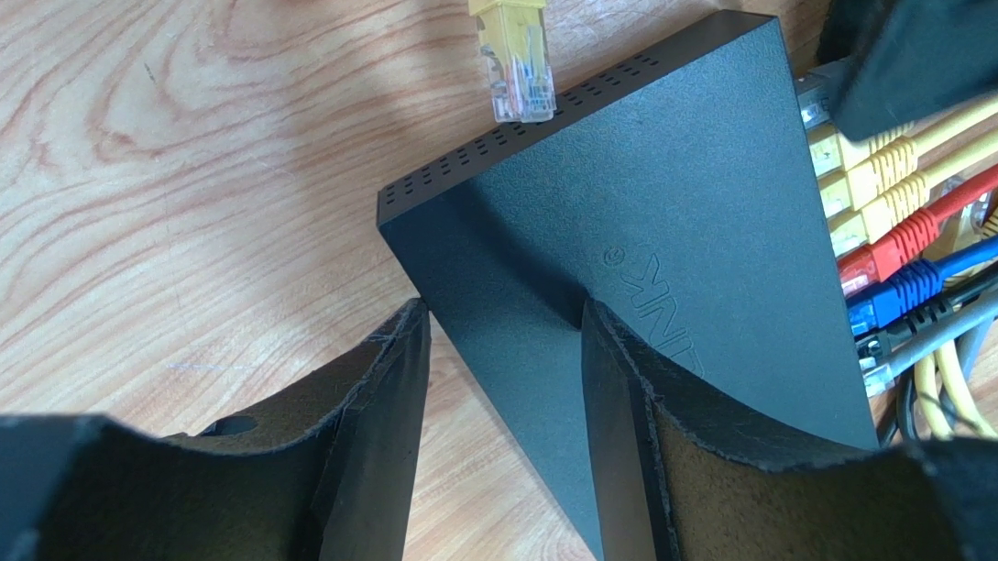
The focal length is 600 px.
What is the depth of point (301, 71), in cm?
13.9
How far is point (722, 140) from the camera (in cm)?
13.7
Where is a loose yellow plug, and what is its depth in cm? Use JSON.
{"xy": [509, 44], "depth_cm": 11.3}
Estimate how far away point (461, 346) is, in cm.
14.9
